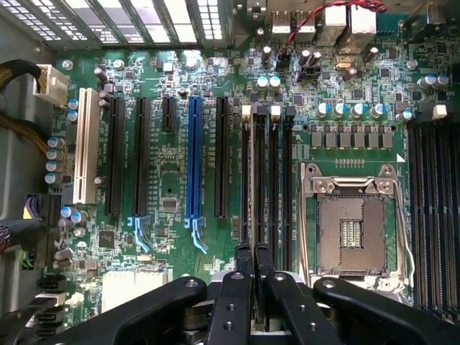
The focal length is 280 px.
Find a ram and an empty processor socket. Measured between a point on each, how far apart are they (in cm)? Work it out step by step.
Ram: at (253, 180), depth ~ 20.7 cm
Empty processor socket: at (353, 230), depth ~ 20.4 cm
Difference in the image plane ~ 8.1 cm
Depth difference = 20.7 - 20.4 = 0.3 cm
Distance = sqrt(difference in the image plane**2 + depth difference**2) = sqrt(8.1**2 + 0.3**2) = 8.1 cm
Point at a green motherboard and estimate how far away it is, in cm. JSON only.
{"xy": [165, 194], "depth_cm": 21.4}
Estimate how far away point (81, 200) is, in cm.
20.0
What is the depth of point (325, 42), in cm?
21.2
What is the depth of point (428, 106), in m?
0.207
